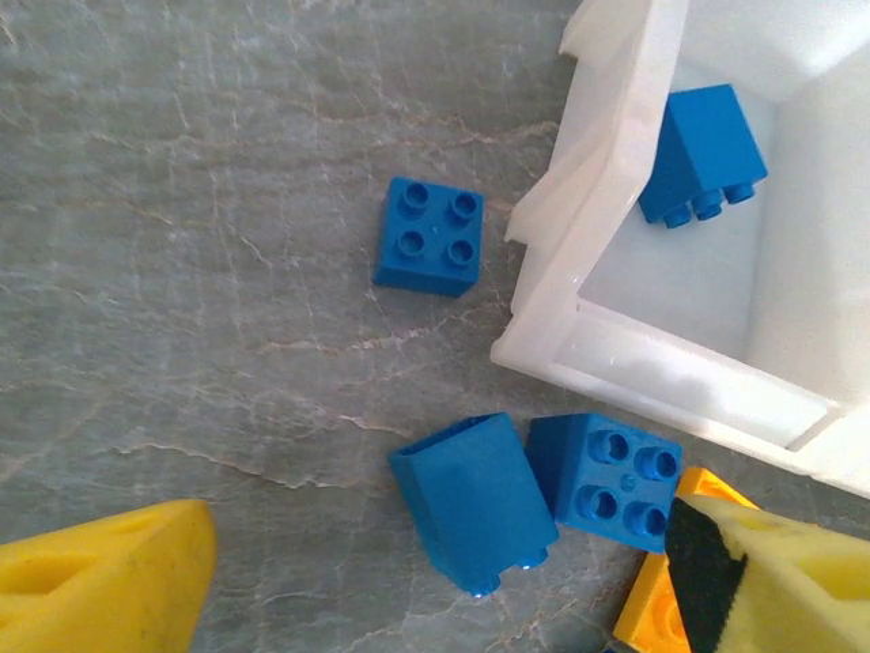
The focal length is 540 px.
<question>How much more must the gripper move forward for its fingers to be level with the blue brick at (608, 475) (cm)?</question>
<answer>4.8 centimeters.</answer>
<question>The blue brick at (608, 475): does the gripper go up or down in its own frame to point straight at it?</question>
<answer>Down.</answer>
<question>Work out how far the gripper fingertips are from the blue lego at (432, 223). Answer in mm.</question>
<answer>105 millimeters.</answer>
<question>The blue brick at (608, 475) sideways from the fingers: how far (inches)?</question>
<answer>1.9 inches to the right.</answer>
